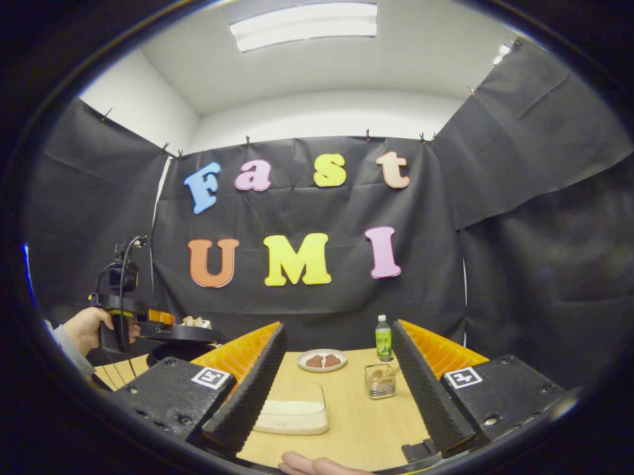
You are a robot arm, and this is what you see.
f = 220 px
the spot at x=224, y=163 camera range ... 124cm
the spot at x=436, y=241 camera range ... 106cm
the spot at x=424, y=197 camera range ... 114cm
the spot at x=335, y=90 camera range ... 188cm
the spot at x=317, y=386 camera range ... 52cm
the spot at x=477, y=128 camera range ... 69cm
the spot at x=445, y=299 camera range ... 96cm
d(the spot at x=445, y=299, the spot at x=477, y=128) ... 108cm
